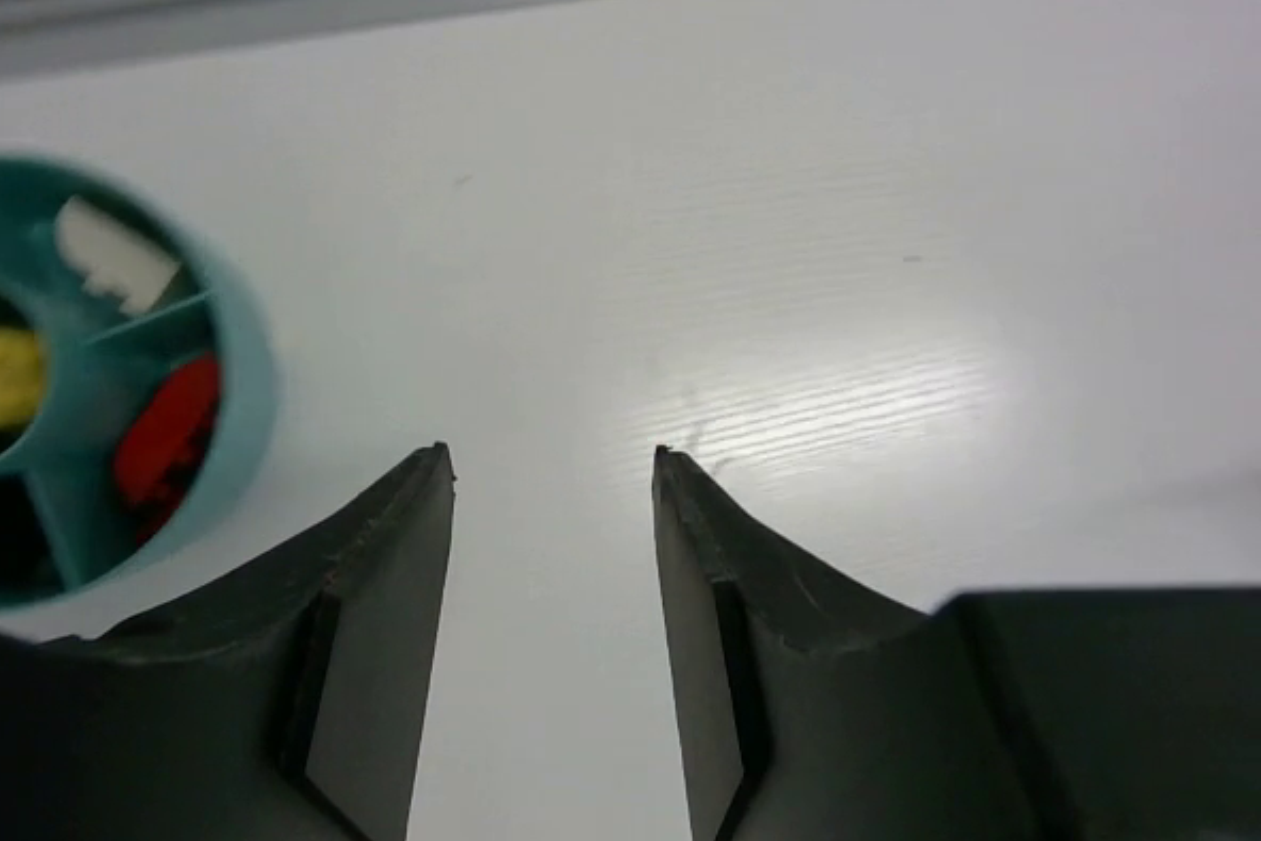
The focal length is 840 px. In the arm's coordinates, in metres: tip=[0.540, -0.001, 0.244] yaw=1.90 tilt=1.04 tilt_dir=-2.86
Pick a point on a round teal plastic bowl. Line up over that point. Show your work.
Round teal plastic bowl: at (94, 352)
Going straight down, the gripper lands at: (529, 492)
Gap right in the picture ≈ -0.144 m
Gap up in the picture ≈ 0.045 m
Picture right, in the arm's axes = (cos(yaw), sin(yaw)) = (cos(1.90), sin(1.90)) = (-0.323, 0.946)
Picture up, in the arm's axes = (-sin(yaw), cos(yaw)) = (-0.946, -0.323)
Move = gap right * picture right + gap up * picture up = -0.144 * (-0.323, 0.946) + 0.045 * (-0.946, -0.323) = (0.004, -0.151) m
New position = tip + move = (0.540, -0.001) + (0.004, -0.151) = (0.544, -0.152) m
Length of the move = sqrt(0.004^2 + (-0.151)^2) = 0.151 m
Lined up to begin with (within 0.02 m)? 0.151 >= 0.02, so no
